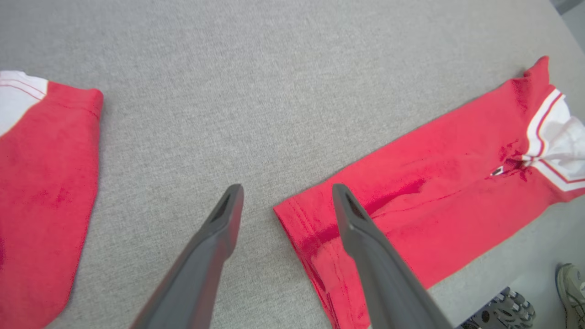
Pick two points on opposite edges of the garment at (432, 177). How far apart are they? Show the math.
Actual size ≈ 13.6 cm
Edges: (408, 134), (476, 257)
Size in the image = √((476 - 408)² + (257 - 134)²) = 141 px
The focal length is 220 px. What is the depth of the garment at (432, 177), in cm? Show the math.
Distance from the camera = focal length × actual size / size in the image = 220 × 13.6 / 141 = 21.2 cm
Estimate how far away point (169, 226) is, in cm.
16.1
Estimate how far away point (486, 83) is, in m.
0.274
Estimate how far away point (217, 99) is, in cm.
18.7
